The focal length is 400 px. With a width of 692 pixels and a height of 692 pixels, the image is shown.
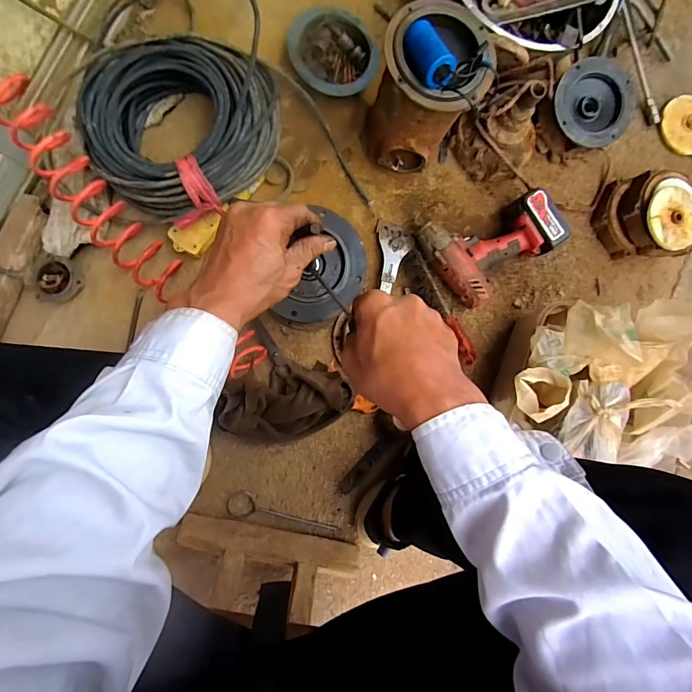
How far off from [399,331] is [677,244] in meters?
0.696

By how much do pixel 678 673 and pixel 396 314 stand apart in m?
0.236

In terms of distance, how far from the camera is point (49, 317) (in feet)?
2.046

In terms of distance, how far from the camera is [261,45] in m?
0.679

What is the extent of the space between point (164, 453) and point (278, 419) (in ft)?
1.181

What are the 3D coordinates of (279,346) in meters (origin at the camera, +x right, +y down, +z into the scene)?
(-0.112, 0.000, 0.675)

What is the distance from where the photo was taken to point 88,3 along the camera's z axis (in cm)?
68.4

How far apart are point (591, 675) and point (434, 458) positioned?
12.6 centimetres

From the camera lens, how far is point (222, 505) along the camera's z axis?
65.3 cm

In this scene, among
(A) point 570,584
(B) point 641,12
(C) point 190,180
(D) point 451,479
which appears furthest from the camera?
(B) point 641,12

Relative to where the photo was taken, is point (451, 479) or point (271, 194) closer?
point (451, 479)

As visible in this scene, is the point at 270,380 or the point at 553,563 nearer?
the point at 553,563

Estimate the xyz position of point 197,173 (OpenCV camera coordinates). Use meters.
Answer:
(-0.211, -0.245, 0.573)

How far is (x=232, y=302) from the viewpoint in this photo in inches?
12.40

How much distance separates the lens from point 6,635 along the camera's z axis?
0.186m

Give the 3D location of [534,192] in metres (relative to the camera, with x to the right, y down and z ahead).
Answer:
(0.316, -0.257, 0.677)

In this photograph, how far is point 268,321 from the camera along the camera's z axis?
670 millimetres

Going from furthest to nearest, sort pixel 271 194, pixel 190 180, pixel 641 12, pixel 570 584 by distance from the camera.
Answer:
1. pixel 641 12
2. pixel 271 194
3. pixel 190 180
4. pixel 570 584

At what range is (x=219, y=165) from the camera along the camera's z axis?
58.3 centimetres

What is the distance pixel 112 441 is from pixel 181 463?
62 millimetres

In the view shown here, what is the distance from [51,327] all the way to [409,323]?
0.600 meters

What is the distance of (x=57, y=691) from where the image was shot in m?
0.219

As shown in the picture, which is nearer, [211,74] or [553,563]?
[553,563]
